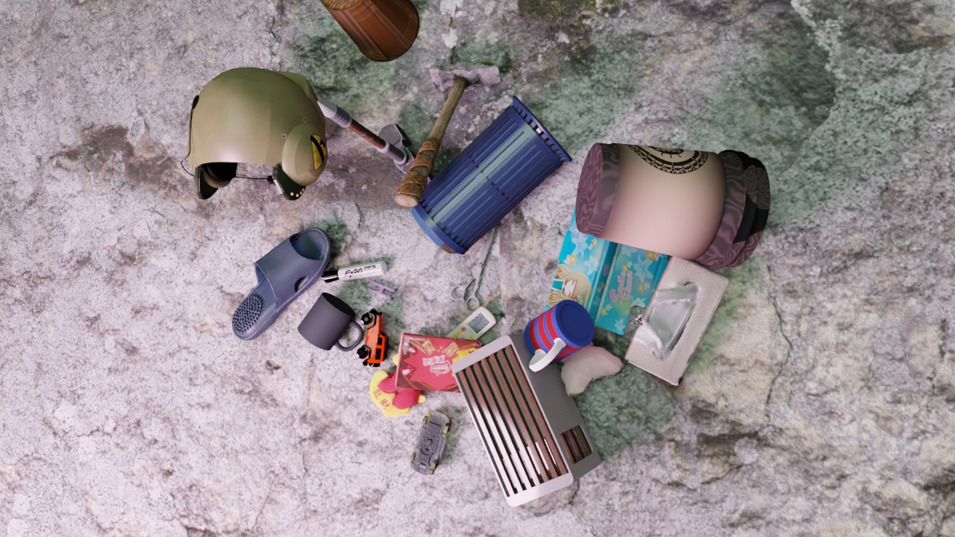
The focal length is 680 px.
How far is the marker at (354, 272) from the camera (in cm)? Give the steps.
Opposite edges: (321, 278), (387, 267)
Physical span across the line of sight ≈ 12.0 cm
Span in the image = √((387 − 321)² + (278 − 267)²) = 67 px
Depth = focal length × physical span ÷ span in the image = 680 × 12.0 ÷ 67 = 121.8 cm
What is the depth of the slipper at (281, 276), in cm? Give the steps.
Opposite edges: (231, 326), (326, 234)
Physical span across the line of sight ≈ 24.1 cm
Span in the image = √((326 − 231)² + (326 − 234)²) = 132 px
Depth = focal length × physical span ÷ span in the image = 680 × 24.1 ÷ 132 = 124.2 cm
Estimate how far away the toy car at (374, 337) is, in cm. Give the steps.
Opposite edges: (376, 309), (369, 366)
Physical span across the line of sight ≈ 9.9 cm
Span in the image = √((376 − 369)² + (366 − 309)²) = 57 px
Depth = focal length × physical span ÷ span in the image = 680 × 9.9 ÷ 57 = 118.1 cm
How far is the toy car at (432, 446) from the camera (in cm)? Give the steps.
Opposite edges: (441, 412), (420, 473)
Physical span across the line of sight ≈ 10.8 cm
Span in the image = √((441 − 420)² + (473 − 412)²) = 65 px
Depth = focal length × physical span ÷ span in the image = 680 × 10.8 ÷ 65 = 113.0 cm
